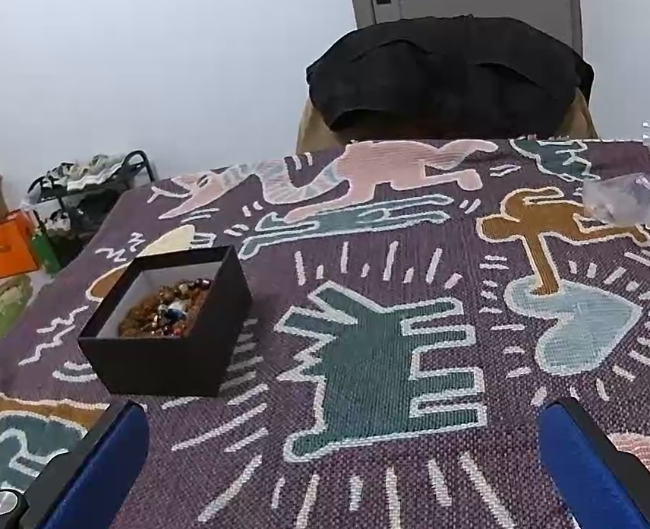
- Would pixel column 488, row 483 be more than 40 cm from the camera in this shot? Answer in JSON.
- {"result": false}
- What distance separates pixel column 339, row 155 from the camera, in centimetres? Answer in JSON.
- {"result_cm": 61.3}
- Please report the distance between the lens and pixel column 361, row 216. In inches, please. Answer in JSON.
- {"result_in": 19.8}
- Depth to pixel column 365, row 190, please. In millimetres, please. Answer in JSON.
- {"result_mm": 561}
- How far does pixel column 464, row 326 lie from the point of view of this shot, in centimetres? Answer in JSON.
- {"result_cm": 33.5}
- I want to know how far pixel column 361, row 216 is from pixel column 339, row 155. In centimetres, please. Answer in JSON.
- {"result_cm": 14.5}
